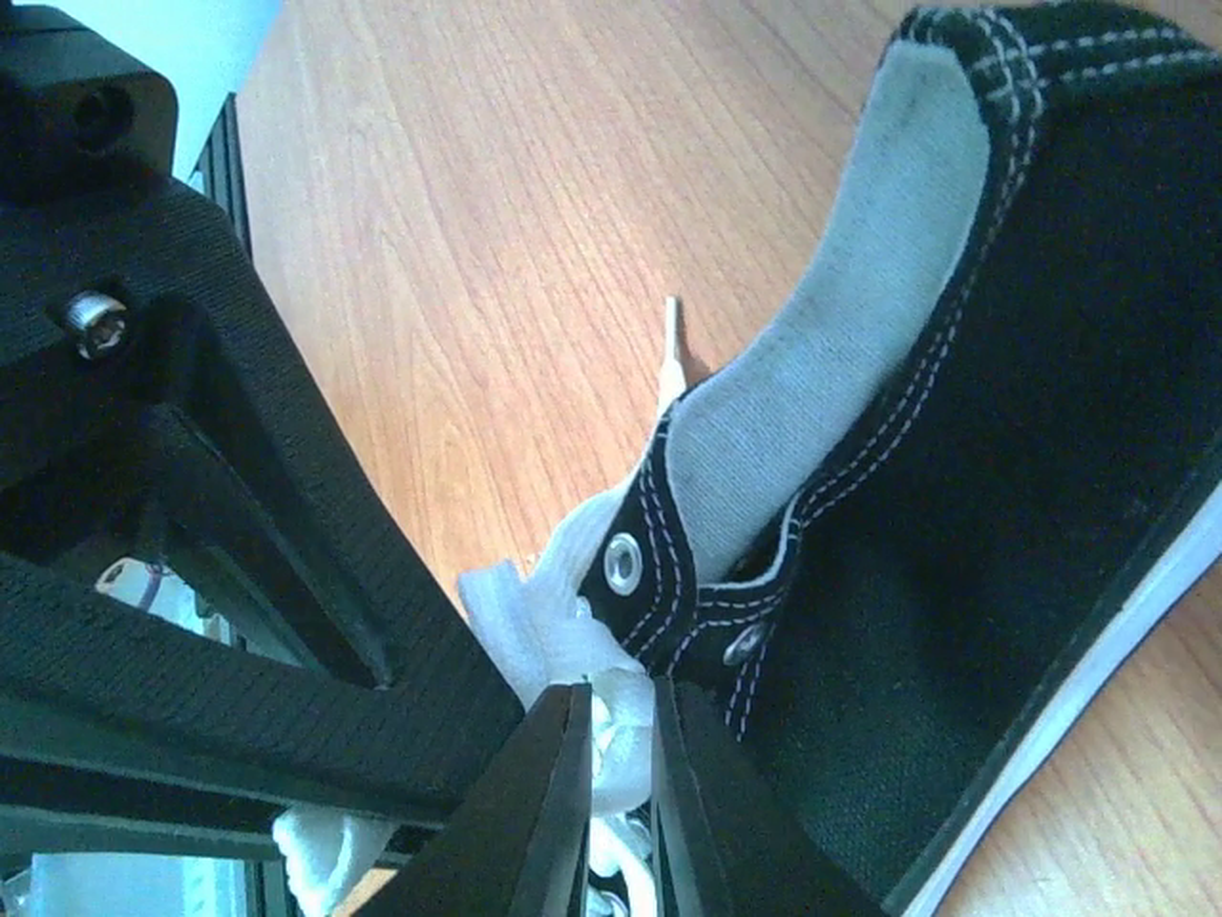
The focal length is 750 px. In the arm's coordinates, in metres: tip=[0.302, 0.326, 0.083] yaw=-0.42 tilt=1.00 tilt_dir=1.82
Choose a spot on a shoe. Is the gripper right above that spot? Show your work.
Shoe: pixel (902, 533)
Going straight down, the gripper lands at: (620, 722)
Error right in the picture ≈ 0.020 m
Error up in the picture ≈ 0.028 m
Picture right, in the arm's axes = (cos(yaw), sin(yaw)) = (cos(-0.42), sin(-0.42)) = (0.913, -0.408)
Picture up, in the arm's axes = (-sin(yaw), cos(yaw)) = (0.408, 0.913)
Move = error right · picture right + error up · picture up = 0.020 · (0.913, -0.408) + 0.028 · (0.408, 0.913) = (0.030, 0.017) m
Goal = tip + move = (0.302, 0.326) + (0.030, 0.017) = (0.332, 0.343) m
Distance to move = √(0.030² + 0.017²) = 0.034 m
Lined up (within 0.02 m)? 0.034 ≥ 0.02, so no
